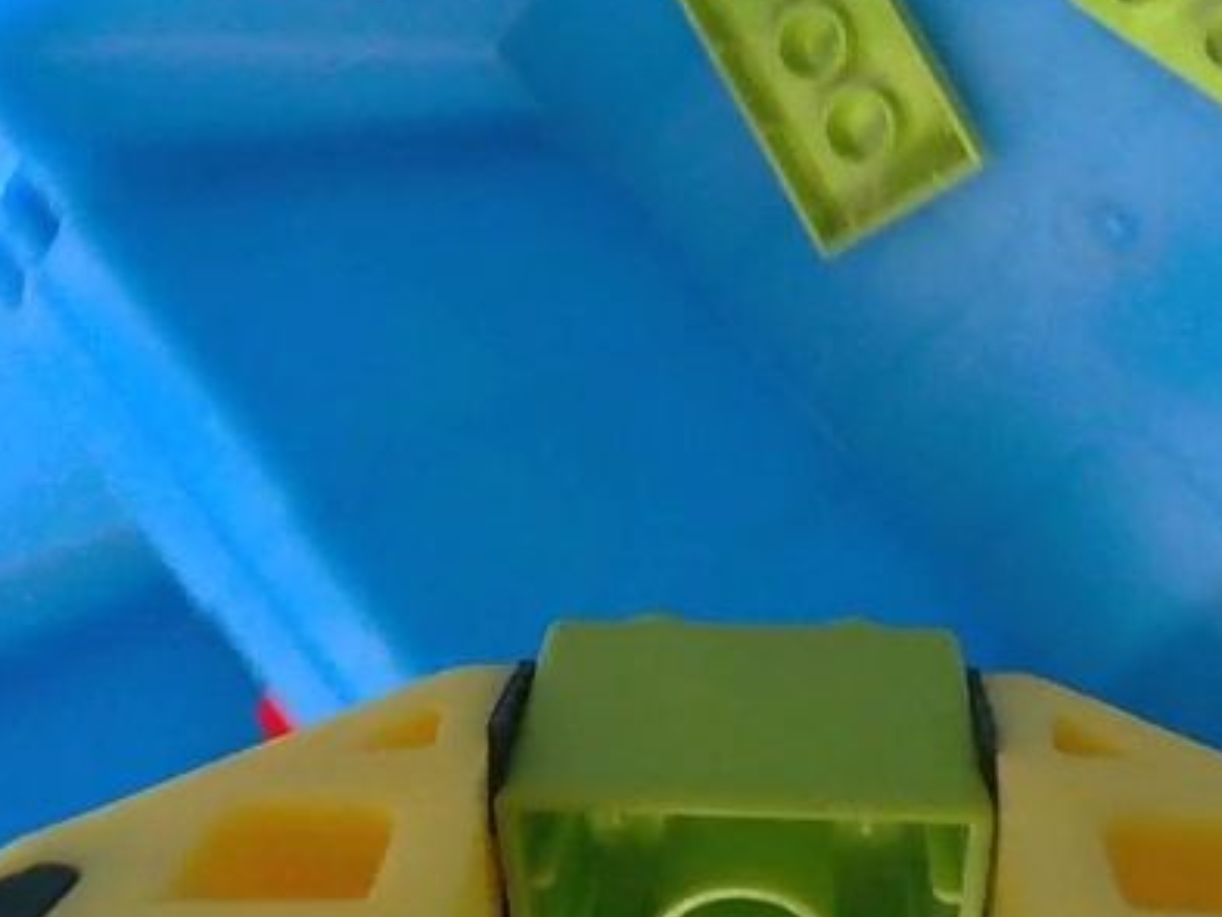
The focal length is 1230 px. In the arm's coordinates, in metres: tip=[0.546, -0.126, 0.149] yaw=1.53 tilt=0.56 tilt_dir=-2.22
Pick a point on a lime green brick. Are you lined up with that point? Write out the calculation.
Lime green brick: pixel (741, 893)
Where the gripper would land: (745, 738)
Gap right in the picture ≈ 0.007 m
Gap up in the picture ≈ -0.003 m
Picture right, in the arm's axes = (cos(yaw), sin(yaw)) = (cos(1.53), sin(1.53)) = (0.041, 0.999)
Picture up, in the arm's axes = (-sin(yaw), cos(yaw)) = (-0.999, 0.041)
Move = gap right × picture right + gap up × picture up = 0.007 × (0.041, 0.999) + (-0.003) × (-0.999, 0.041) = (0.003, 0.007) m
Target = tip + move = (0.546, -0.126) + (0.003, 0.007) = (0.549, -0.119) m
Distance to move = √(0.003² + 0.007²) = 0.008 m
Lined up (within 0.02 m)? 0.008 < 0.02, so yes
